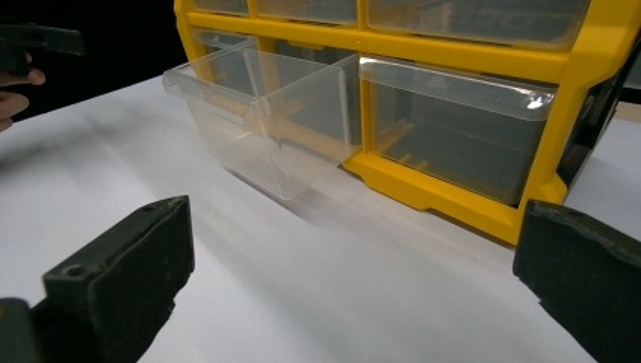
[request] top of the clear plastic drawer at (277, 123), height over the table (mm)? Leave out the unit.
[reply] 106
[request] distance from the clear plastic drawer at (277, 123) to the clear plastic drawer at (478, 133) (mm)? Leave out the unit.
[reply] 121
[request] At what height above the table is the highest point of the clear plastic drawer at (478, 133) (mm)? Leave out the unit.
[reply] 100
